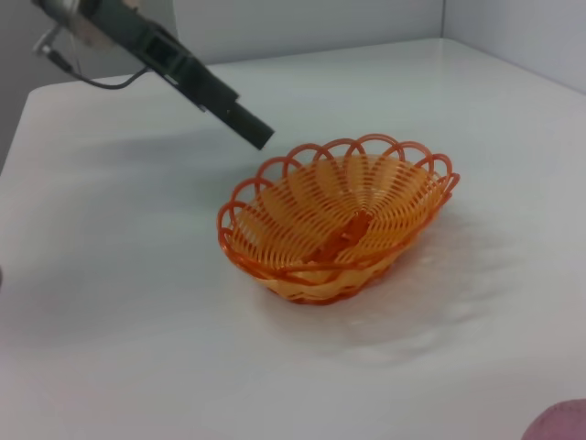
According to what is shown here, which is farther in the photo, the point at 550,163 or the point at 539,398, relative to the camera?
the point at 550,163

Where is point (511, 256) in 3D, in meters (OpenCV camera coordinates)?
(0.122, 0.020, 0.321)

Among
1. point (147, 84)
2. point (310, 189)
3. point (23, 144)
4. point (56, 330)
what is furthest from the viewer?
point (147, 84)

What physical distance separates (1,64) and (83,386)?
3.439 feet

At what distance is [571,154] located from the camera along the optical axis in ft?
1.436

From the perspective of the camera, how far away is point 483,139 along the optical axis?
0.472 meters

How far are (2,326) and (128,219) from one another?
11.5 centimetres

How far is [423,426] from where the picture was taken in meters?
0.223

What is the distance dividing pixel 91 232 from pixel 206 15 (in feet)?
1.508

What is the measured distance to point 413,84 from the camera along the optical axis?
62.4 cm

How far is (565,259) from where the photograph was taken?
31.5cm

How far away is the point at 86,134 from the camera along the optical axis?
0.538m

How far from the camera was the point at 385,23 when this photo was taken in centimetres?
79.8

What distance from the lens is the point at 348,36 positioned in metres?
0.795

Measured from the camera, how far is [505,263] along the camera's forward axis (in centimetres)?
31.5

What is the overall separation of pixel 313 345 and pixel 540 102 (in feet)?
1.319

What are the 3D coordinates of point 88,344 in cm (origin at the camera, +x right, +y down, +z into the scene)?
(-10.4, 6.0, 27.6)

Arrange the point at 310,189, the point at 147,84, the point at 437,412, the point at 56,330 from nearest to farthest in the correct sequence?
the point at 437,412 < the point at 56,330 < the point at 310,189 < the point at 147,84

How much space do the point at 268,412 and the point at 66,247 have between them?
19.4cm

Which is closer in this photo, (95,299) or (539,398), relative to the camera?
(539,398)

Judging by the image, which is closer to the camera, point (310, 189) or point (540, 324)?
point (540, 324)

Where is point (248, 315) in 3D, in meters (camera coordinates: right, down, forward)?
(-0.026, 0.049, 0.287)

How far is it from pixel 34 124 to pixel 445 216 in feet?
1.420
